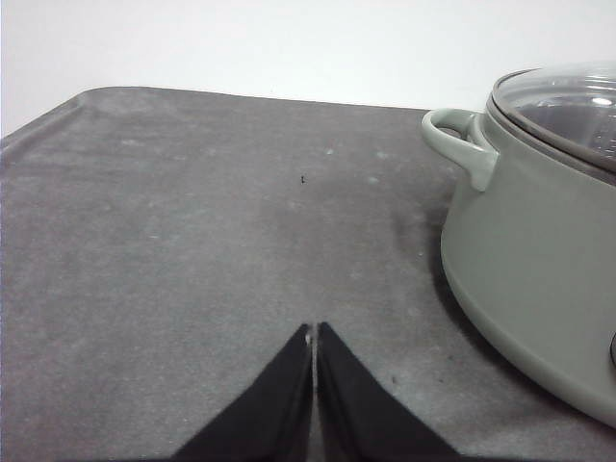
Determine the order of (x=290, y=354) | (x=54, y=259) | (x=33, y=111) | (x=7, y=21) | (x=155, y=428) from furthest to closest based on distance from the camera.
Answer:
(x=33, y=111) > (x=7, y=21) > (x=54, y=259) > (x=155, y=428) > (x=290, y=354)

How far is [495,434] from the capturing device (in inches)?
9.16

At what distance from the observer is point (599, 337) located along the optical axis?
0.205 metres

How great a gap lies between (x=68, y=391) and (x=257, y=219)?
0.204 meters

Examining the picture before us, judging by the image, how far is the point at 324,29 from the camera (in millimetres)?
663

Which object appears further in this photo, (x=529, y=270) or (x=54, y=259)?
(x=54, y=259)

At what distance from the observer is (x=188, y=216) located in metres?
0.395

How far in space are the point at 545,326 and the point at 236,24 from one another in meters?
0.612

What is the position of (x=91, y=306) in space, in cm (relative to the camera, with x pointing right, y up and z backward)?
(-15.2, -5.1, -29.2)

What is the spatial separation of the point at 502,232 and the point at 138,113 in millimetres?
547

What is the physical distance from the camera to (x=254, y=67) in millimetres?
691

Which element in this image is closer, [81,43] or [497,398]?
[497,398]

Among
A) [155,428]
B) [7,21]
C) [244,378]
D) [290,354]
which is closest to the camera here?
[290,354]

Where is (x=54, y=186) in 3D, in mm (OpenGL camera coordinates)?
(-255, 42, -422)

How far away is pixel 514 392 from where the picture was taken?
257mm

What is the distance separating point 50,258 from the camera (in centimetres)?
33.0

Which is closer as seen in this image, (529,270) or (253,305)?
(529,270)

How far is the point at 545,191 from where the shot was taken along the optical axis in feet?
0.692

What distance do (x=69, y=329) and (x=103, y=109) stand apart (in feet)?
1.464

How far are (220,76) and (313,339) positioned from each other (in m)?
0.660

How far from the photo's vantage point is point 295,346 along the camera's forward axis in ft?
0.360

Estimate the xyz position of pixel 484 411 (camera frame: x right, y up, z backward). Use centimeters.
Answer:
(9.1, -10.1, -24.4)

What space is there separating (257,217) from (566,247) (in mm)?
263
